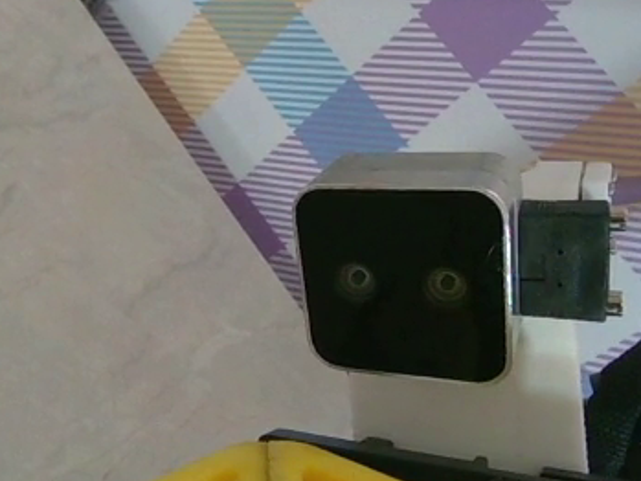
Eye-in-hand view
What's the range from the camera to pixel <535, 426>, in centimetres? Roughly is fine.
15 centimetres
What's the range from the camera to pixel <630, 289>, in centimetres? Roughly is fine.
66 centimetres
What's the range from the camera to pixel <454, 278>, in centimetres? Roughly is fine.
14 centimetres
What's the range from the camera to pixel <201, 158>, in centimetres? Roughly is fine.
82 centimetres
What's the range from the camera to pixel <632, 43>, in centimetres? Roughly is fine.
62 centimetres
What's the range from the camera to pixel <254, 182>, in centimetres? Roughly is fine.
80 centimetres
